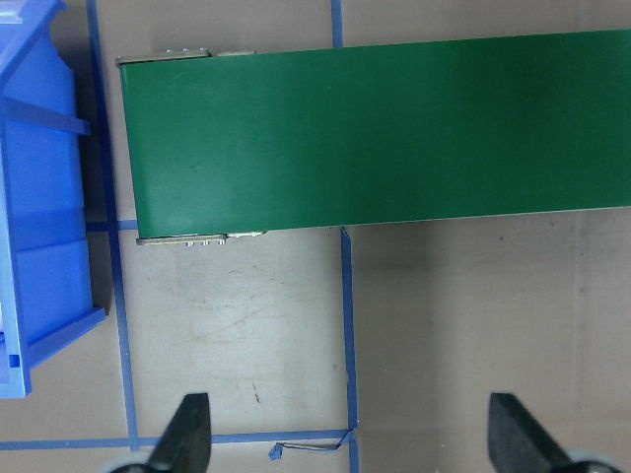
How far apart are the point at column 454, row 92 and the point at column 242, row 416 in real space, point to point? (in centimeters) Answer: Approx. 38.9 cm
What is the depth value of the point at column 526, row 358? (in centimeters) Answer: Approx. 48.7 cm
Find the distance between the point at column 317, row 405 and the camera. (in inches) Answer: Approx. 19.4 in
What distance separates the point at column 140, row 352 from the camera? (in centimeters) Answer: Approx. 48.8 cm
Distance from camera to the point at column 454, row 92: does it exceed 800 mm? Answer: Nope
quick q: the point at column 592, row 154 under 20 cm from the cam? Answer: Nope
